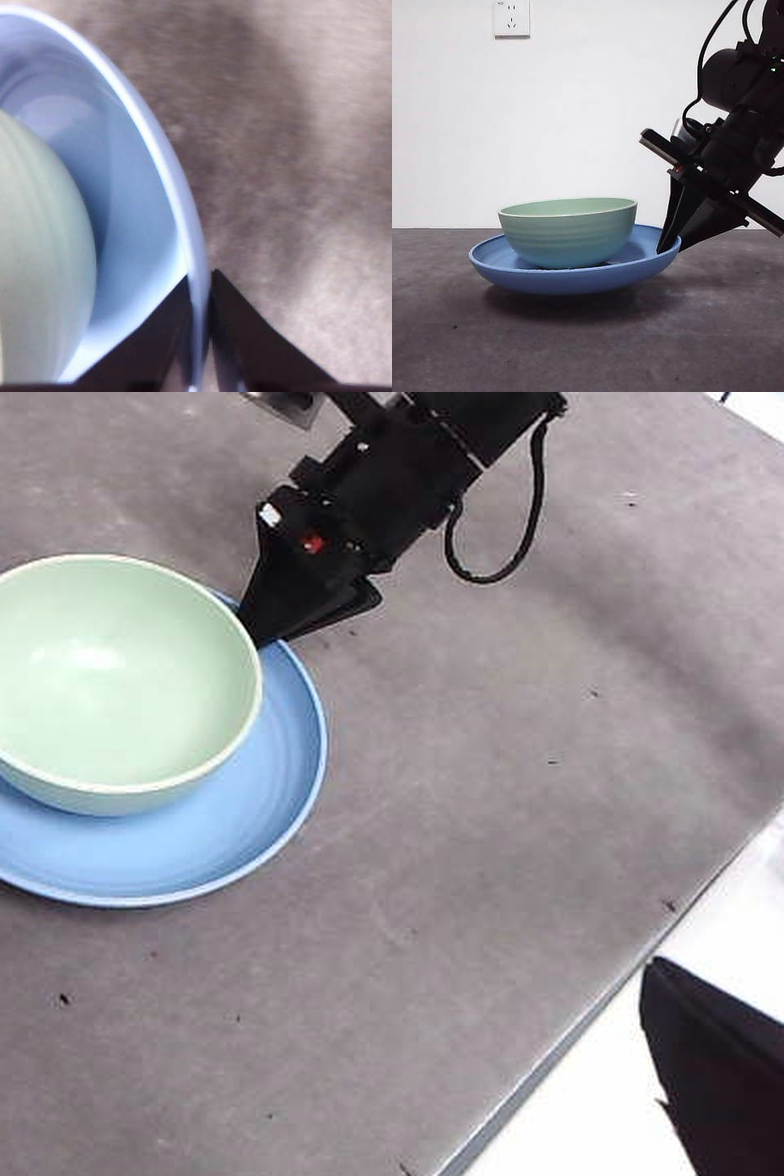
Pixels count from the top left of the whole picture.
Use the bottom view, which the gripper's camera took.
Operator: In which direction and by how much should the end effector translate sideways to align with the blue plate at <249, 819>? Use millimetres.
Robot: Should be 28 millimetres to the left.
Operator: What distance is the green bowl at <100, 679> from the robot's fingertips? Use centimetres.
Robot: The green bowl at <100, 679> is 37.7 centimetres away.
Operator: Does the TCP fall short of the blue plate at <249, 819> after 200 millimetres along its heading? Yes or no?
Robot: Yes.
